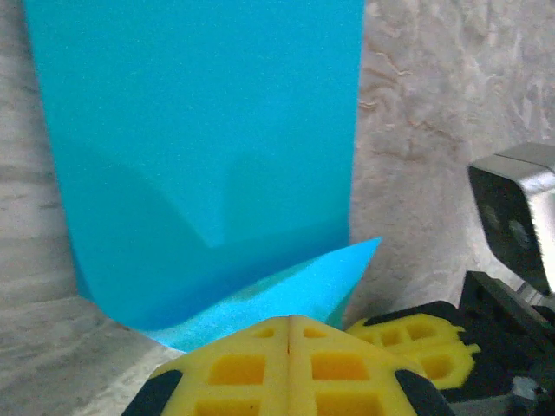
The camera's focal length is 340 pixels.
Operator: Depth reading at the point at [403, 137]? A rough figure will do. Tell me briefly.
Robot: Depth: 15 centimeters.
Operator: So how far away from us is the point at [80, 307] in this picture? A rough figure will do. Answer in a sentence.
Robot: That's 8 centimeters.
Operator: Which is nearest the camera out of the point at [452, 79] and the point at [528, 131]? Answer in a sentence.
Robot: The point at [452, 79] is the nearer one.
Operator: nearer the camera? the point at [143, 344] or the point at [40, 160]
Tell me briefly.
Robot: Should be the point at [40, 160].
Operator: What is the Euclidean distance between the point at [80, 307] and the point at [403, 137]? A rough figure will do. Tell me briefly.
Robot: Roughly 14 centimeters in a straight line.
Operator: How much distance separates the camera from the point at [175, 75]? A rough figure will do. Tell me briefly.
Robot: Somewhere near 8 centimeters.
